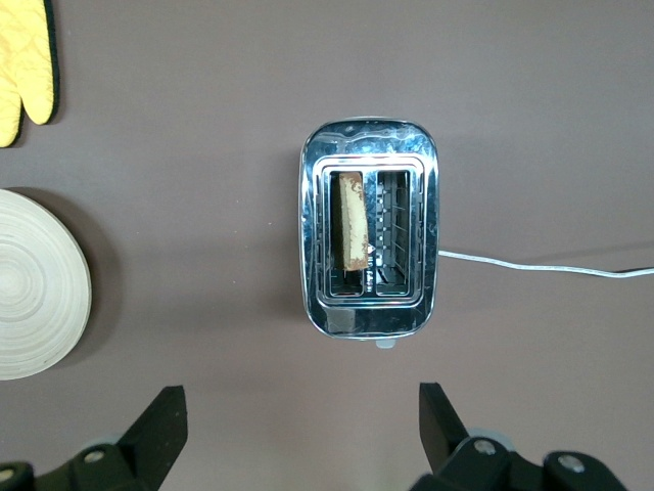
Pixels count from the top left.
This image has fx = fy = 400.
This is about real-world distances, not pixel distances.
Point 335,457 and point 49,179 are 0.652 m apart.
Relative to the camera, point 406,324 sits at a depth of 0.450 m.
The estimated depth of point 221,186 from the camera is 0.612 m.
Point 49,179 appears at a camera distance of 0.612 m.
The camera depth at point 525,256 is 0.622 m.
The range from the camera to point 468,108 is 0.590 m.
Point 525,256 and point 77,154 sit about 0.718 m from each other.
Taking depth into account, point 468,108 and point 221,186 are 0.394 m apart.
